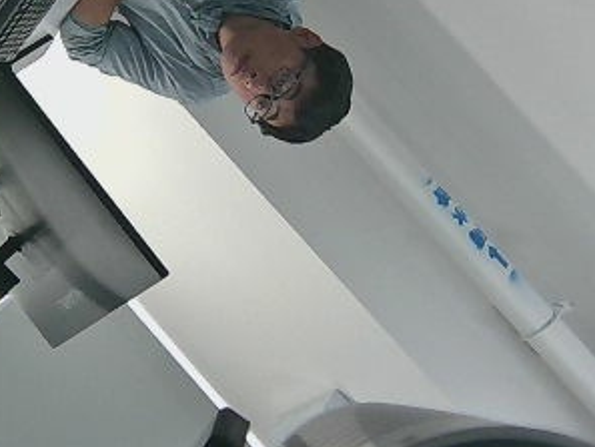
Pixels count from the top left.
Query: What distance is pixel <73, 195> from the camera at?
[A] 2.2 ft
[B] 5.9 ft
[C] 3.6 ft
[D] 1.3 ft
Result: C
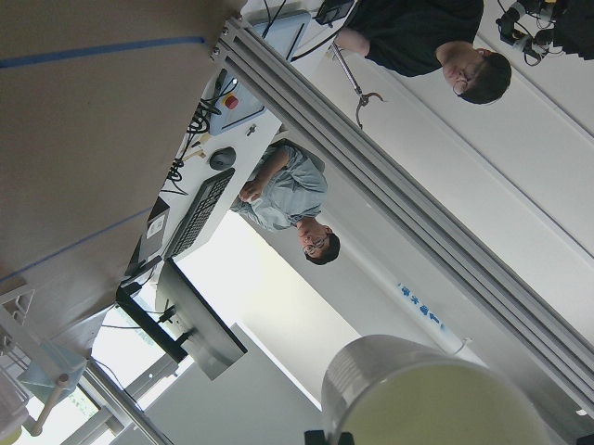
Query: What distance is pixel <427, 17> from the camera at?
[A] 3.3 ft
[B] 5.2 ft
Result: B
